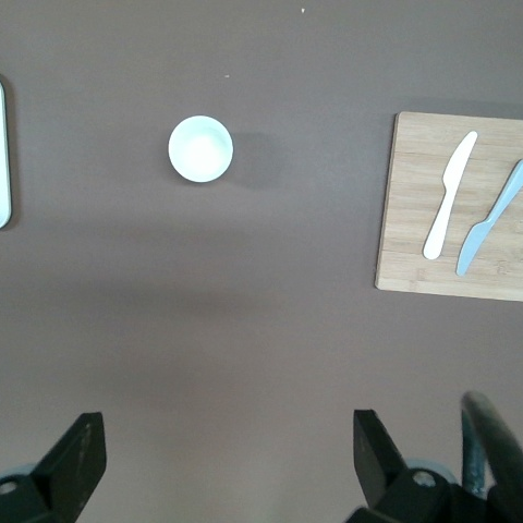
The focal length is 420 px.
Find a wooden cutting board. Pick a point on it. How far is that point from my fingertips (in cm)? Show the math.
Where the fingertips would meet: at (228, 416), depth ≈ 16.4 cm
Wooden cutting board: at (519, 266), depth ≈ 57.1 cm
Ahead = object depth − fingertip depth = 57.1 − 16.4 = 40.7 cm
Right of the fingertips ≈ 36.9 cm
Down from the fingertips ≈ -5.5 cm
Straight-line distance = √(ahead² + right² + down²) = √(40.7² + 36.9² + (-5.5)²) = 55.2 cm
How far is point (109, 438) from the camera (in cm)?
65.5
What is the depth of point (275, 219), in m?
0.588
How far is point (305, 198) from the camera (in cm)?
58.2
